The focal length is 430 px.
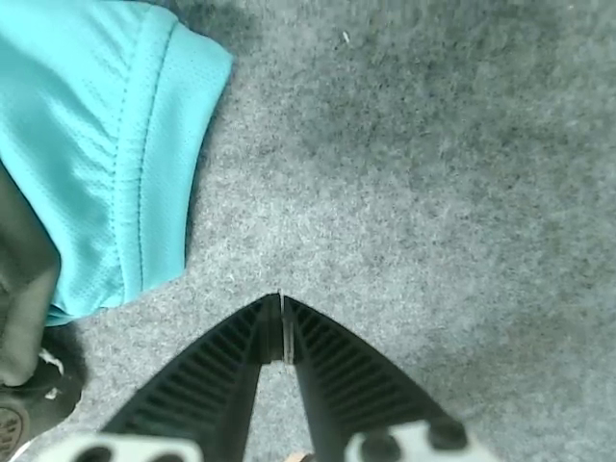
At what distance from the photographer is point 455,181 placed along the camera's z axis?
6.56 inches

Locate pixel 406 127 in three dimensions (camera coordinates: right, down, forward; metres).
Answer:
(0.037, -0.038, 0.159)

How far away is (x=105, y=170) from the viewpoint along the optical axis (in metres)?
0.129

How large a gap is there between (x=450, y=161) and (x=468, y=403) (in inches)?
4.67

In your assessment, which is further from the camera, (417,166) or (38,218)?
(417,166)

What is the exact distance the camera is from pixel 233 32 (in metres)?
0.146

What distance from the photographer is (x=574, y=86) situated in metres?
0.154

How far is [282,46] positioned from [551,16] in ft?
0.297

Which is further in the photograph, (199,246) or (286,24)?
(199,246)

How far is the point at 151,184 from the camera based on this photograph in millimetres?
139

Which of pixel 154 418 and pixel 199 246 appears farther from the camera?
pixel 199 246

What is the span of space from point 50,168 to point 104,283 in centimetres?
4.5

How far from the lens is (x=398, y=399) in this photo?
0.087 metres

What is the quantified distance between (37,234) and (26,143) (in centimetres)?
2.6

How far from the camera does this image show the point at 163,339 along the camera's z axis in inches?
7.59

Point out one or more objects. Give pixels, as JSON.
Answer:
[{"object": "limp teal mesh shirt", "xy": [107, 144]}]

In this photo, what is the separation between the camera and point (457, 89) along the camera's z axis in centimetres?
15.4

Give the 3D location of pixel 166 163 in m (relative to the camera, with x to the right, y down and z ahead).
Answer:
(-0.044, -0.022, 0.137)
